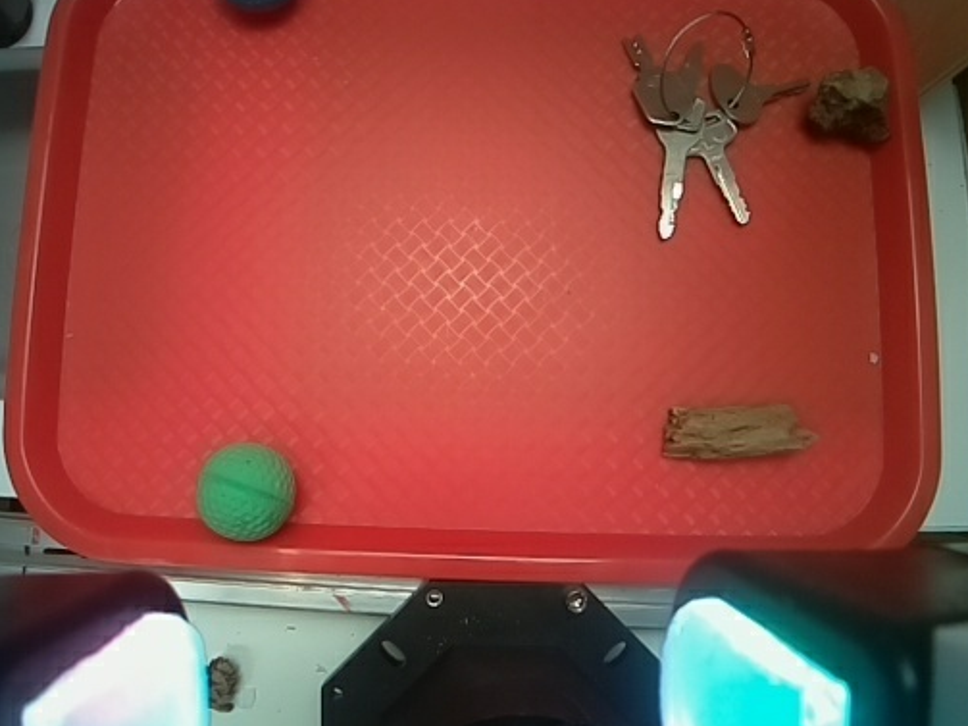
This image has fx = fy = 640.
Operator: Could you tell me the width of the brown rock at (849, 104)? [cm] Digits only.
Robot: 3.4
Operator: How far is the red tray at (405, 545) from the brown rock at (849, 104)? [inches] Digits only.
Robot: 10.8
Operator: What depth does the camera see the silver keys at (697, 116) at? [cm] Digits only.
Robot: 29.1
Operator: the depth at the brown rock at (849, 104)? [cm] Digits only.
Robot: 26.5
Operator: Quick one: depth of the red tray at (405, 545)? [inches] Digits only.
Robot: 10.8
